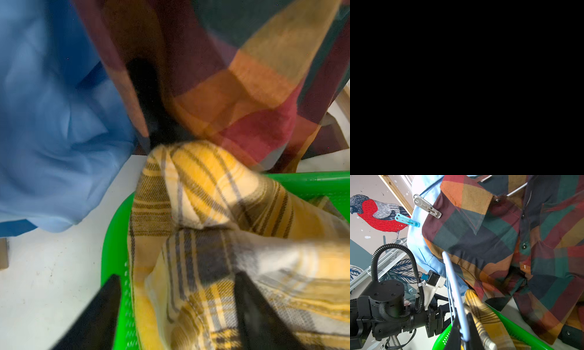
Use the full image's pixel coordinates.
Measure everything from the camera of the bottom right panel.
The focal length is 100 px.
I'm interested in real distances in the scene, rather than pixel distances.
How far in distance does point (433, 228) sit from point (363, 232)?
22.99 inches

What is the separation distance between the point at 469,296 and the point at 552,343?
0.886ft

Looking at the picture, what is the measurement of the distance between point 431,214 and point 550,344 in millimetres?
462

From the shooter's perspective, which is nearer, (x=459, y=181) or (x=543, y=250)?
(x=459, y=181)

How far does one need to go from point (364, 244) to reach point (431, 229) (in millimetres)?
578

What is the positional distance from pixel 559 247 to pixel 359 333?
488 mm

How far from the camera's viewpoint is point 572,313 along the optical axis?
0.310m

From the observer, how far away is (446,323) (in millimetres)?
272

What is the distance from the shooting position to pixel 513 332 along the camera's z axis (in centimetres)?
29.9

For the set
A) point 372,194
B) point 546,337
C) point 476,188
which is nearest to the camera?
point 476,188

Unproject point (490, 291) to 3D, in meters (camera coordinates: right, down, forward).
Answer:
(0.074, 0.087, 0.315)

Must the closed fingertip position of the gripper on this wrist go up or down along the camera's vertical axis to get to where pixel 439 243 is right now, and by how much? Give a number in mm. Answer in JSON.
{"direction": "up", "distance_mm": 94}

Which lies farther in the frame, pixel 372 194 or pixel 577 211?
pixel 372 194

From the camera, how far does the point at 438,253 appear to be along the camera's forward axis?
241mm

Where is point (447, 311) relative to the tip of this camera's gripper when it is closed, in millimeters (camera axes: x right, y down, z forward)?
(-48, 74, 166)

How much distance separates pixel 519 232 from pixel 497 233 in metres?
0.053

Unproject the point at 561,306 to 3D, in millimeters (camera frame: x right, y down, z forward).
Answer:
(260, 114, 284)

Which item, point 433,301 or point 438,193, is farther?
point 433,301

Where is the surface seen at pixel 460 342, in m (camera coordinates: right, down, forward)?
(-0.004, 0.050, 0.066)

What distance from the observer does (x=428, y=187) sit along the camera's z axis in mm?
228

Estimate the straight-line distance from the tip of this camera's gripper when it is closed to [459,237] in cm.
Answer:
16.5

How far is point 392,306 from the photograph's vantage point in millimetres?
179

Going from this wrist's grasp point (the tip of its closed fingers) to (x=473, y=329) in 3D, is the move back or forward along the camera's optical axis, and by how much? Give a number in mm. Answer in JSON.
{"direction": "back", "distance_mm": 23}

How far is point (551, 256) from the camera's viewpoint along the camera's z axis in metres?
0.284

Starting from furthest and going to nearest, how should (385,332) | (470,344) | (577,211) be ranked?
(577,211), (385,332), (470,344)

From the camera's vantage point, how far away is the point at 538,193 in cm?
21.3

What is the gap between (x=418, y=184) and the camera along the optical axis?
22.4 centimetres
